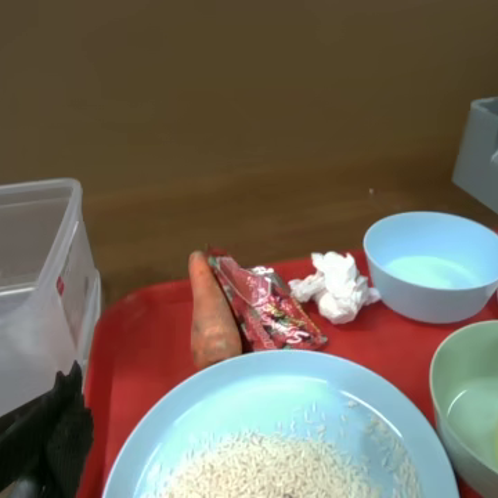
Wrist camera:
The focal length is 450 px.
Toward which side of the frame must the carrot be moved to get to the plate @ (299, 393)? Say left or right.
Right
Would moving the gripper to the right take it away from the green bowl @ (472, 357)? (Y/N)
N
